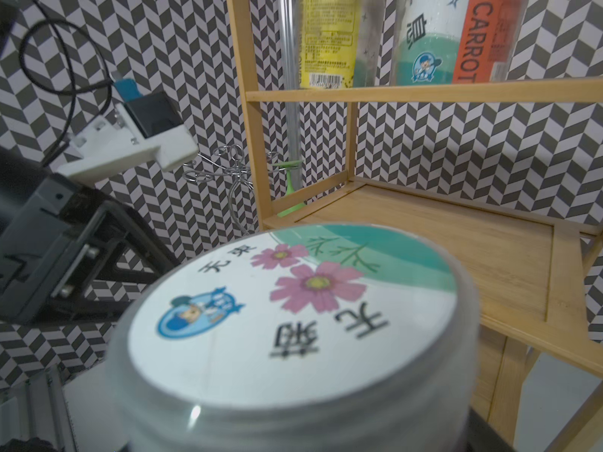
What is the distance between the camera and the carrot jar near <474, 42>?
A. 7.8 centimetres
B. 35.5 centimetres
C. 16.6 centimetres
C.
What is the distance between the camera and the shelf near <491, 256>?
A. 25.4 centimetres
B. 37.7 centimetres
A.
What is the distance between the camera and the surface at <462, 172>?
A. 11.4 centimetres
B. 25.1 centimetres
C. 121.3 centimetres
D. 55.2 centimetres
D.
